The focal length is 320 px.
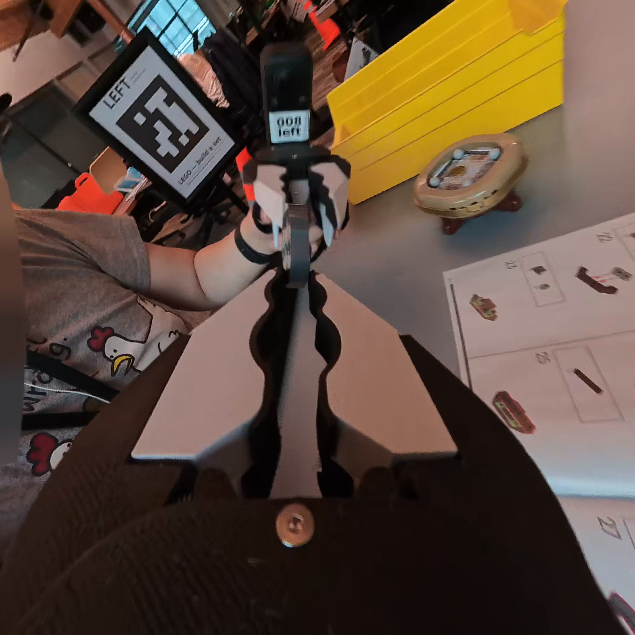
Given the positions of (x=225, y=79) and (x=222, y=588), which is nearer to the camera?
(x=222, y=588)

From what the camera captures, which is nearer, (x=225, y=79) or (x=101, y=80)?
(x=101, y=80)

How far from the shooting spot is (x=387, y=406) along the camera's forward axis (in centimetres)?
7.6

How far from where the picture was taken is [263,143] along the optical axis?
3.192 meters

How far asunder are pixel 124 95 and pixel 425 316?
0.797m

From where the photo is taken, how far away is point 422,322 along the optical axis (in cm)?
31.9

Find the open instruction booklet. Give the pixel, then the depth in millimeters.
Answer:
[584, 331], 238 millimeters

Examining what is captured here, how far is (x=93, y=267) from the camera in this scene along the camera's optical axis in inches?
15.97

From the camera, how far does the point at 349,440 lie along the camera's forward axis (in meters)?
0.071

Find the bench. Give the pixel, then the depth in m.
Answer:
(626, 79), 0.331 m

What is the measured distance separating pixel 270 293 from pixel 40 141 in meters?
6.235

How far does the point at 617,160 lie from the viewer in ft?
0.957

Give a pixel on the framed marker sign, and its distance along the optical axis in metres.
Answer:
[161,121], 0.719 metres

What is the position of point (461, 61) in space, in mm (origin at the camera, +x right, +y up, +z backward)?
(217, 390, -481)

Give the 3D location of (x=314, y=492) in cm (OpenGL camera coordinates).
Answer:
(-0.4, -14.9, -29.0)

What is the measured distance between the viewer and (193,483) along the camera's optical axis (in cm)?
6.3

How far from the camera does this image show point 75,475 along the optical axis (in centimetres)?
6.0

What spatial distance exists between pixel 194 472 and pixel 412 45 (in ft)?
2.051

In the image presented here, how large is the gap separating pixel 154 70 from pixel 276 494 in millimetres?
859

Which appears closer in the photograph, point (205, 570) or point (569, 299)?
point (205, 570)
